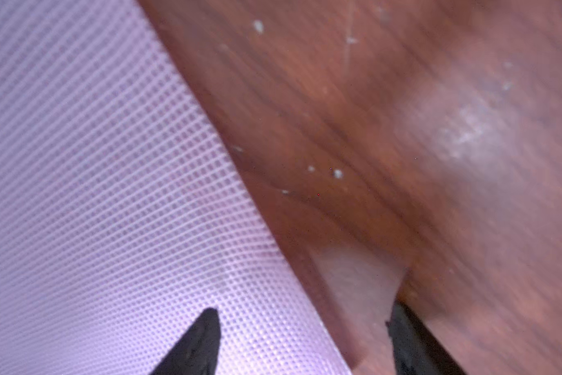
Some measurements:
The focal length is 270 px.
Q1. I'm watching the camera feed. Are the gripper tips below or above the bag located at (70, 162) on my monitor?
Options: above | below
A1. below

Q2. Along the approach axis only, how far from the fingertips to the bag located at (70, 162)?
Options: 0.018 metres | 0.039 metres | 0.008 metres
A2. 0.018 metres

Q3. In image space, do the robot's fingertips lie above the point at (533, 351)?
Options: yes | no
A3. yes

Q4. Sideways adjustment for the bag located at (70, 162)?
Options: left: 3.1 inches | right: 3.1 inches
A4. left: 3.1 inches

